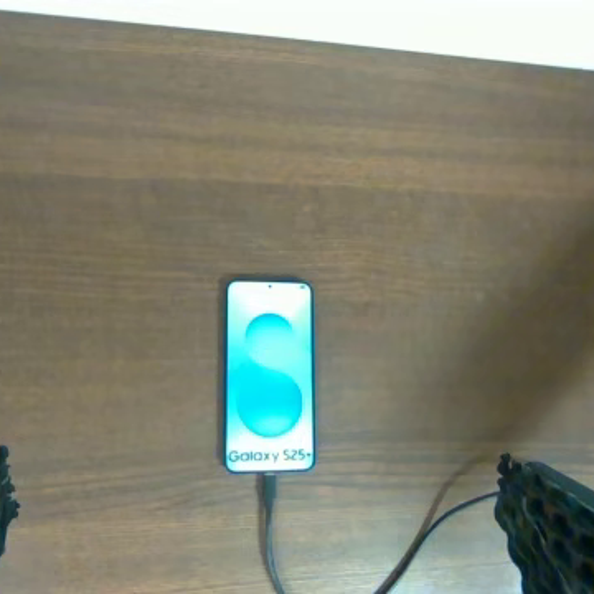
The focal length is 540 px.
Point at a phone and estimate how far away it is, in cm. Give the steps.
Pixel: (271, 386)
Opposite edges: (269, 279), (269, 471)
Span in the image = 471 - 279 = 192 px
Actual span ≈ 15.9 cm
Distance from the camera = focal length * actual span / span in the image = 540 * 15.9 / 192 = 44.7 cm
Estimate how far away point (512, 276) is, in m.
0.52
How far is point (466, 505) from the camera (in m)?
0.47
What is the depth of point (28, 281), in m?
0.43
